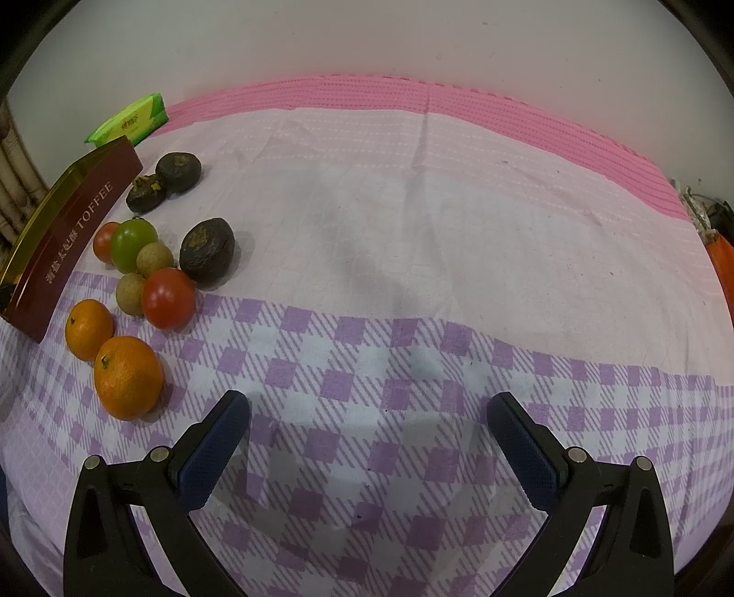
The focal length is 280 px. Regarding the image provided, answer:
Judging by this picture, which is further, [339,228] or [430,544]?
[339,228]

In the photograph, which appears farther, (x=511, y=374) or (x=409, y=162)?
(x=409, y=162)

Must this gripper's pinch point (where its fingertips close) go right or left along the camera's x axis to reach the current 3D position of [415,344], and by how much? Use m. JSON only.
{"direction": "right", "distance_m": 0.018}

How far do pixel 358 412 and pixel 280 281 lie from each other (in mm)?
75

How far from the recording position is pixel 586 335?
12.6 centimetres

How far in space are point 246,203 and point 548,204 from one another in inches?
8.83

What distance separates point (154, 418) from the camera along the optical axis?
4.09 inches

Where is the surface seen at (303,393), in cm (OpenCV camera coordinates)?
(-2.7, 3.4, 11.4)

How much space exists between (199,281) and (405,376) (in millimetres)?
115

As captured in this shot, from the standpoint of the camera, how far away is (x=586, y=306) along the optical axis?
0.135 m

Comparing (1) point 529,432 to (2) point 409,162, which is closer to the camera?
(1) point 529,432

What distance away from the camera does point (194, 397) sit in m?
0.111

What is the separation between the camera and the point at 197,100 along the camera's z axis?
0.327 metres

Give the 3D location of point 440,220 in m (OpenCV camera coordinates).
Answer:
(0.043, -0.055, 0.159)

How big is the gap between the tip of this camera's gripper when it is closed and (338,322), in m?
0.035

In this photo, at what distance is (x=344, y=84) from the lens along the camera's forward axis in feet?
0.958

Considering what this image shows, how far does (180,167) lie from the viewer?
0.555ft

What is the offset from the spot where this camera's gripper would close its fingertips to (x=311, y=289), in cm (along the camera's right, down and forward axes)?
(-2.9, -4.8, 0.9)

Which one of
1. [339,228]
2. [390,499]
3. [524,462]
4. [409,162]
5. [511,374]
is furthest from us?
[409,162]

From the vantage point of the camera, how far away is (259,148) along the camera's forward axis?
0.209m

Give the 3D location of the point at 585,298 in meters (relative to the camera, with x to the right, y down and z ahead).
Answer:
(0.134, -0.009, 0.138)

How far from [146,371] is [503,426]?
0.149 meters

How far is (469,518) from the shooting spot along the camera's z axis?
8.7 centimetres

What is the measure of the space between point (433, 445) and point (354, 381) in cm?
4.2

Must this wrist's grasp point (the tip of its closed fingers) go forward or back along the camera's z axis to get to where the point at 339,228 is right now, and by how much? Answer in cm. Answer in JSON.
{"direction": "forward", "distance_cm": 2.7}

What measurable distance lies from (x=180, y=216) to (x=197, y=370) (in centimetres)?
12.7

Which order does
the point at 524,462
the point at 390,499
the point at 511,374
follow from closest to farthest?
the point at 524,462 < the point at 390,499 < the point at 511,374
